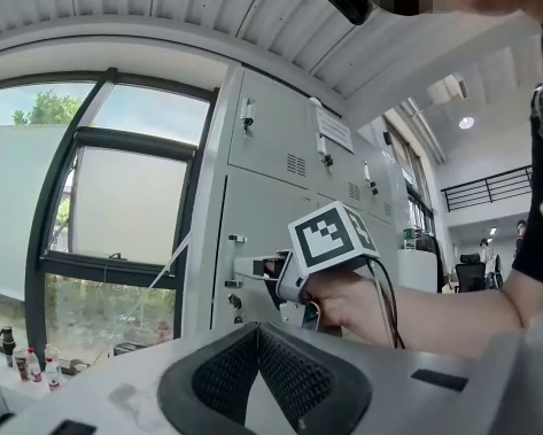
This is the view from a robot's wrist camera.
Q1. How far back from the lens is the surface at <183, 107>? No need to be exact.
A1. About 121 centimetres.

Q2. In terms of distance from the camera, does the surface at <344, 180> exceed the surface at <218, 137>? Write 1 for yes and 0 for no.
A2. 1

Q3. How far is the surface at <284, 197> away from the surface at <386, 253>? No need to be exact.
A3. About 58 centimetres.

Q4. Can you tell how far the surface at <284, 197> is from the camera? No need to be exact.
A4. About 47 centimetres.

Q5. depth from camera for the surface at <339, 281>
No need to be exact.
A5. About 18 centimetres.

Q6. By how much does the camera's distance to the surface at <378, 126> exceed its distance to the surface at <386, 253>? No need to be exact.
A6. About 163 centimetres.

